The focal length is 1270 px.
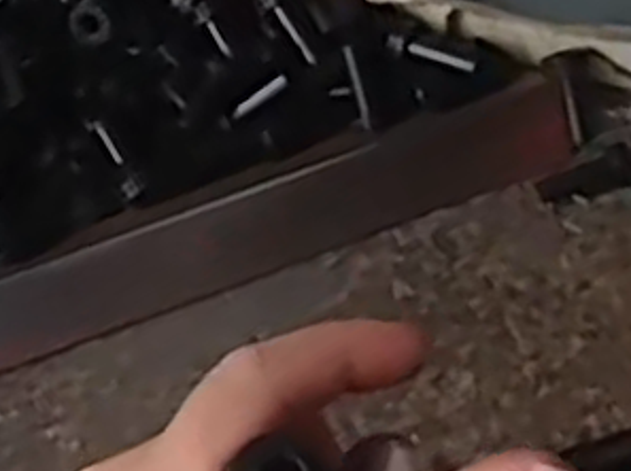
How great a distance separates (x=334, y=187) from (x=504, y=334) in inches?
3.59

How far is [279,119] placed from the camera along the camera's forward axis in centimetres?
52.3

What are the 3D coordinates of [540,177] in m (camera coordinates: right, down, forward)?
(0.094, -0.024, 0.543)

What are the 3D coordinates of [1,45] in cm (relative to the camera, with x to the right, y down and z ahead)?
(-12.9, -7.8, 51.9)

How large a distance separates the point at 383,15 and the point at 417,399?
0.526 ft

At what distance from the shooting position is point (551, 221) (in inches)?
20.91

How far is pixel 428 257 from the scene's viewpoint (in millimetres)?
523

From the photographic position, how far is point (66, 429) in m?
0.489

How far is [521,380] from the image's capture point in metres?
0.500

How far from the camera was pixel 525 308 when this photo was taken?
51.4cm

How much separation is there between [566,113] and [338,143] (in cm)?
9.5

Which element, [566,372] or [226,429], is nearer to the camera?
[226,429]

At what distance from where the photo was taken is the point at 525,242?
0.527 meters

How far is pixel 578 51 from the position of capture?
21.31 inches

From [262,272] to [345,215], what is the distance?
0.043m

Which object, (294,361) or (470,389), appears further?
(470,389)

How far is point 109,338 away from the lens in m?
0.509

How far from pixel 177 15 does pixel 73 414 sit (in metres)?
0.174

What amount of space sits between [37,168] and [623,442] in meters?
0.259

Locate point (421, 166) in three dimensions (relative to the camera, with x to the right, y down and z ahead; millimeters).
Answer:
(44, -29, 537)
